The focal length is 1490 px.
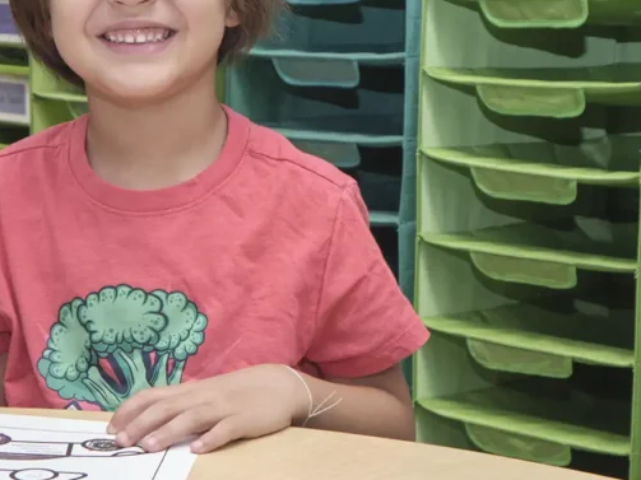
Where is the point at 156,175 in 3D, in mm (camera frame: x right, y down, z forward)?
(-124, -49, 1117)

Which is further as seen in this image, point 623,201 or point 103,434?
point 623,201

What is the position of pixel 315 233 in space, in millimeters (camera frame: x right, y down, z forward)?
(-4, -5, 1112)

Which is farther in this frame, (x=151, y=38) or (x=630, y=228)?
(x=630, y=228)

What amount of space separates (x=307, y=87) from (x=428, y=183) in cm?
34

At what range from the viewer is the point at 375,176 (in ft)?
6.67

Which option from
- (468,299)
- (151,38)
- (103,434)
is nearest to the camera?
(103,434)

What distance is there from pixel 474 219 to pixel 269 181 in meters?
0.74

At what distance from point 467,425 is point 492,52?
453mm

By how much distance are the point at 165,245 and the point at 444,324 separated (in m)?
0.73

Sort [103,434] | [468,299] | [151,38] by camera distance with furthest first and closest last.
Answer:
[468,299]
[151,38]
[103,434]

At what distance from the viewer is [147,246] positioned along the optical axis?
108 centimetres

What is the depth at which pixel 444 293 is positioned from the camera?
1.80m

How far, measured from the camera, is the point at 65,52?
3.45 feet

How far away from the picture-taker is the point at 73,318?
1.07m

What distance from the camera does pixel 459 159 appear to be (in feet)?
5.61

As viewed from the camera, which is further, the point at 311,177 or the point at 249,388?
the point at 311,177

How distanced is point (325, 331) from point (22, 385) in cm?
23

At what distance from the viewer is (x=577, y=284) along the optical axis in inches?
76.1

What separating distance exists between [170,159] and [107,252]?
90mm

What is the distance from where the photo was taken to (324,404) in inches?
39.1

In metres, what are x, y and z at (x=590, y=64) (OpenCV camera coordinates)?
(0.34, -0.22, 1.89)

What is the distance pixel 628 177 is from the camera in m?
1.59
